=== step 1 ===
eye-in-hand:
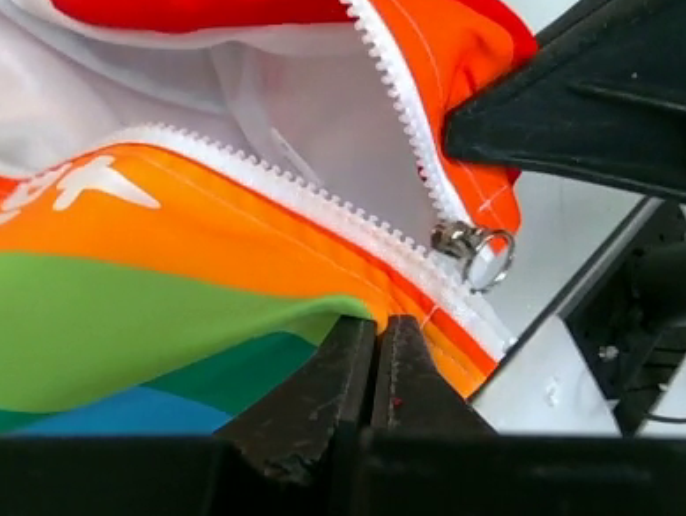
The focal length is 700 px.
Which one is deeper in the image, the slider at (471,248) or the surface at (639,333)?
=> the surface at (639,333)
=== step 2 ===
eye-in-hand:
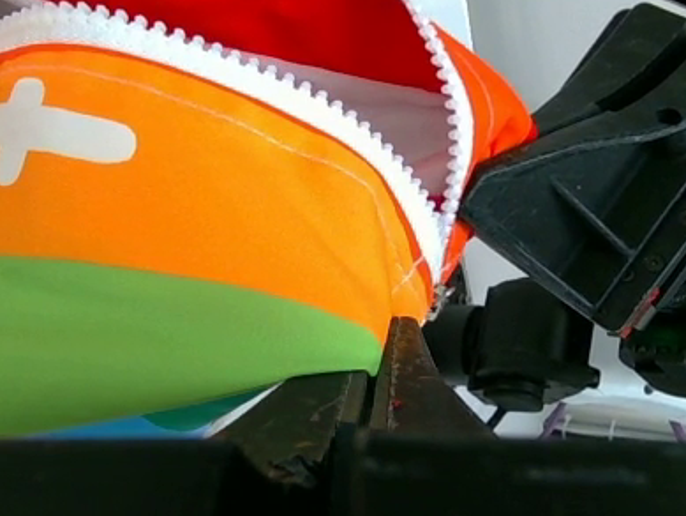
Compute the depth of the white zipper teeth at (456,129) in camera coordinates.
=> 6.6 in
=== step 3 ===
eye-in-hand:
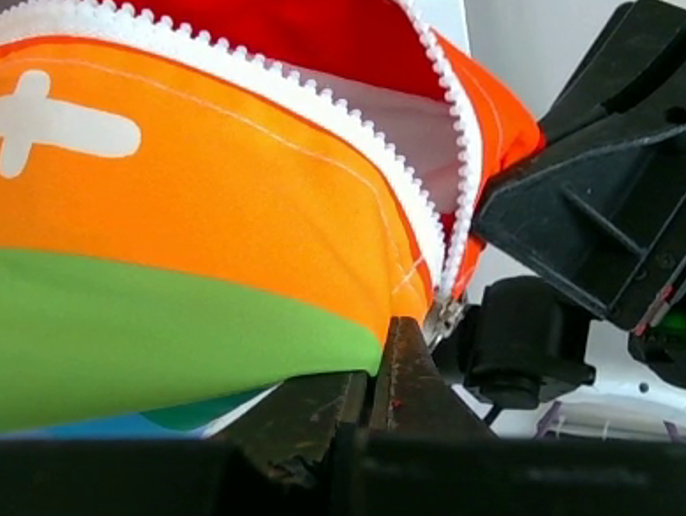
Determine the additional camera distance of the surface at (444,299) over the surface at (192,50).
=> 1.5 in
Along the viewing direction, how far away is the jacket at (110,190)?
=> 4.5 in
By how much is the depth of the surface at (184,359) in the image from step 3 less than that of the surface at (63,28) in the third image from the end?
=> 7.4 in
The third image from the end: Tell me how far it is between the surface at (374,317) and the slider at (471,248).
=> 2.4 in
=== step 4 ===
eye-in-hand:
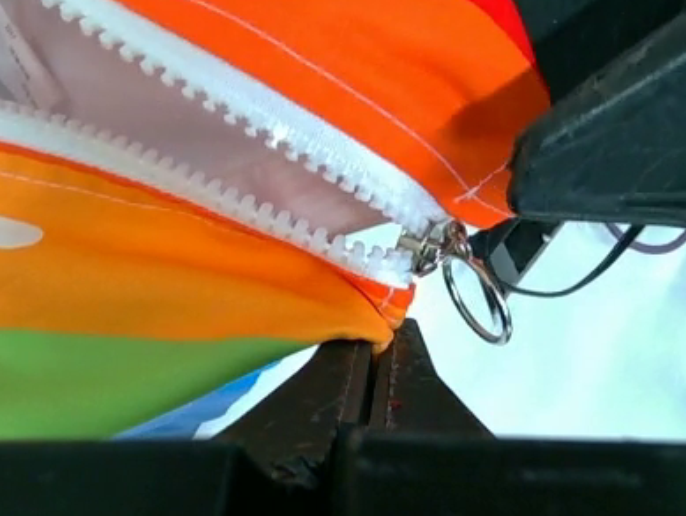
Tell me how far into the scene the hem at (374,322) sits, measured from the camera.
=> 4.9 in
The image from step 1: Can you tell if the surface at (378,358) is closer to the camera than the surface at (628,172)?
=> yep
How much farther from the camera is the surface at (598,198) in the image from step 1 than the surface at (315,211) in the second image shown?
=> 16.0 in
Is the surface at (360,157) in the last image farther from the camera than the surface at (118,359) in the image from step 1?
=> nope
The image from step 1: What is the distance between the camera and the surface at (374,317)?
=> 5.5 in
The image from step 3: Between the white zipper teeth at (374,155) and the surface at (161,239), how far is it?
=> 1.7 in
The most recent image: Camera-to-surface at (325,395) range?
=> 3.8 in
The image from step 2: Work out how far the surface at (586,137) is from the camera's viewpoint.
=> 7.6 in
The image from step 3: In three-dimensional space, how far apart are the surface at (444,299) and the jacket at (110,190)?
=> 3.2 in
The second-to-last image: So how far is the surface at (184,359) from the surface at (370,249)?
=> 1.5 in
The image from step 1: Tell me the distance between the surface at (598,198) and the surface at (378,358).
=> 18.2 in
